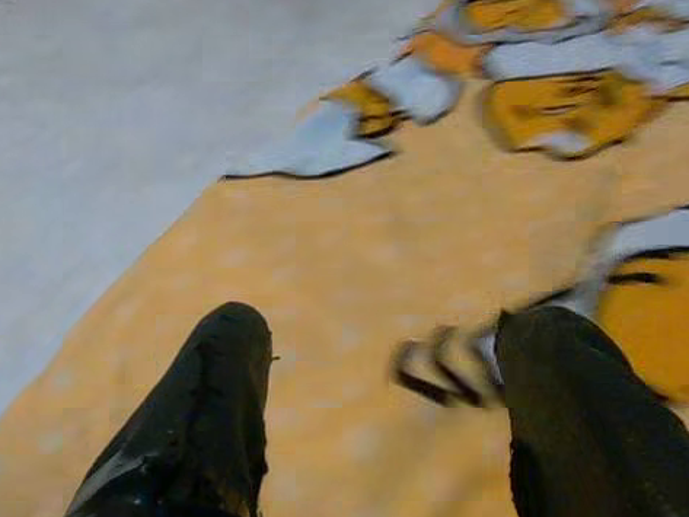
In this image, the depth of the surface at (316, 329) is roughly 0.237 metres.
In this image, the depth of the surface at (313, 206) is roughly 0.312 metres.
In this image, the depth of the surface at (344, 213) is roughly 0.306 metres.
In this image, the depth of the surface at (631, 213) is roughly 0.284 metres.
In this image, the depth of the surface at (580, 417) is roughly 0.070 metres.
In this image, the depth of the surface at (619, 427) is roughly 0.066 metres.
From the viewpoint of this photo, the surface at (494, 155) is 0.340 metres away.
